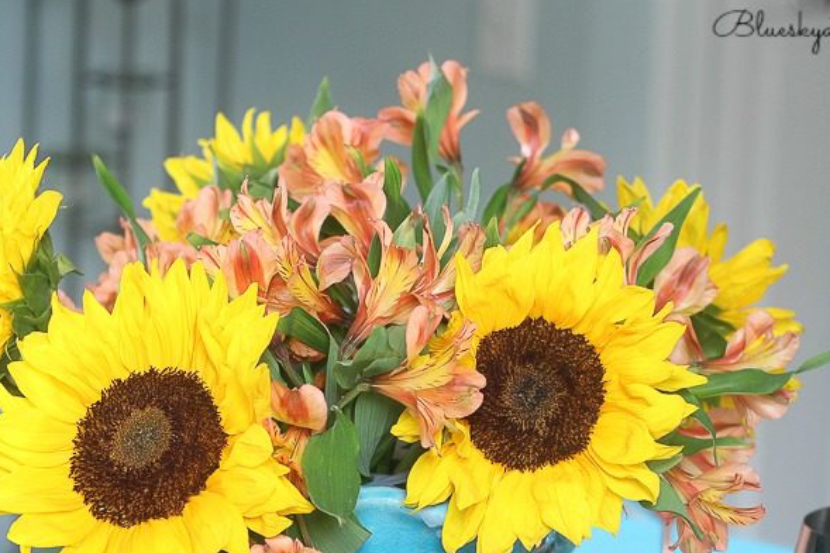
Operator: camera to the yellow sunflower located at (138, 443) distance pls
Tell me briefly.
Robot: Roughly 1010 mm.
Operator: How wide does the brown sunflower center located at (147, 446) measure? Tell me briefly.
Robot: Probably around 70 mm.
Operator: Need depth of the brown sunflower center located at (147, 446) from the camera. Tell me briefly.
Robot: Estimated at 1010 mm.
